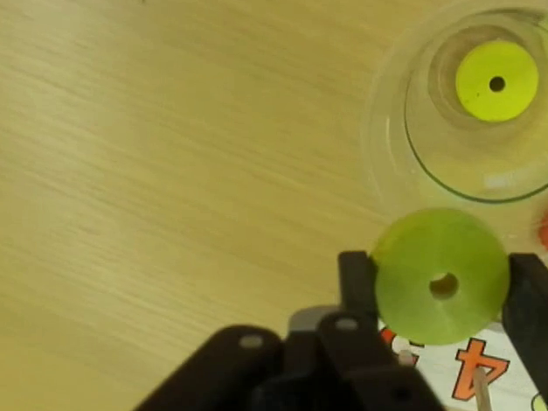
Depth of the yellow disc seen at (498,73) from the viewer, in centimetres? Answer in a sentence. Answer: It's 29.7 centimetres away.
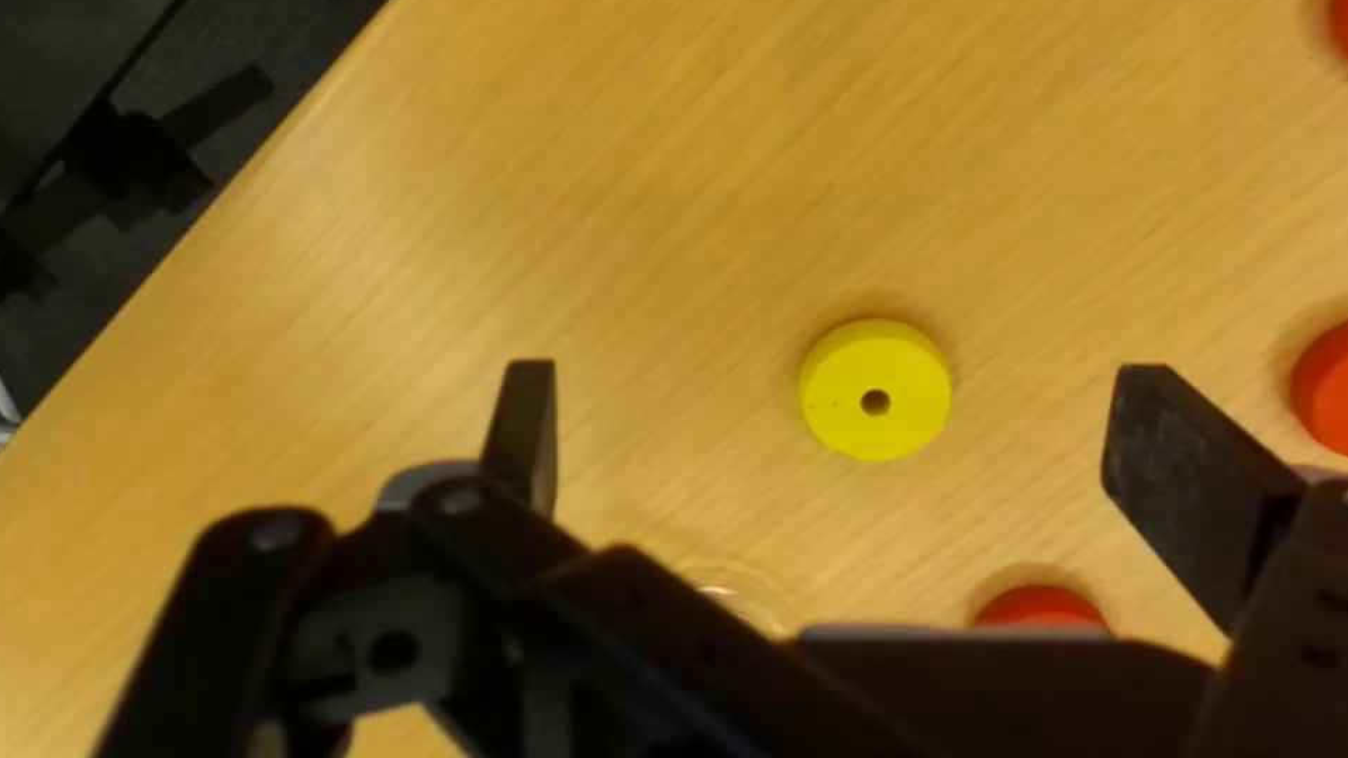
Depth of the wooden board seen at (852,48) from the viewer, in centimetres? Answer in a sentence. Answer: It's 22.7 centimetres away.
